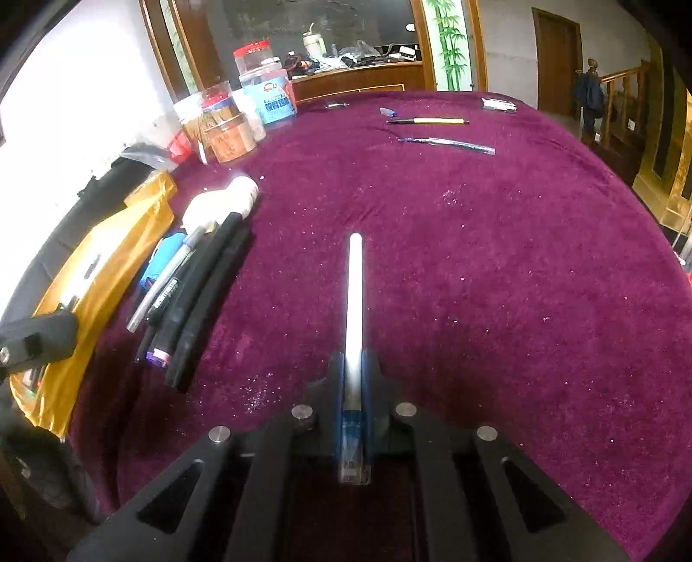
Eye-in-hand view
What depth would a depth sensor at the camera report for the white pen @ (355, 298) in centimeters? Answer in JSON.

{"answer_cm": 15.0}

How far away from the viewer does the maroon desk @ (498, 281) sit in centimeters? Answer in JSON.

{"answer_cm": 13.9}

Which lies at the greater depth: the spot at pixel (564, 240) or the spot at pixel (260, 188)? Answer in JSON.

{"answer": "spot at pixel (260, 188)"}

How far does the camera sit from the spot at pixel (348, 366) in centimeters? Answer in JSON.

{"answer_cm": 11.7}

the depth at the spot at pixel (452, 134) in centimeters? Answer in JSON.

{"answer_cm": 30.7}

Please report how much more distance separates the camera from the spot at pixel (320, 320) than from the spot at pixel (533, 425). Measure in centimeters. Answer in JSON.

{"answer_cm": 6.3}

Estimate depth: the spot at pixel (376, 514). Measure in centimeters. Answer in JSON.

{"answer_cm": 7.8}

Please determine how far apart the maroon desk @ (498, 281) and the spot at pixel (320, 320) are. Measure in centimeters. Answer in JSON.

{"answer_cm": 10.7}

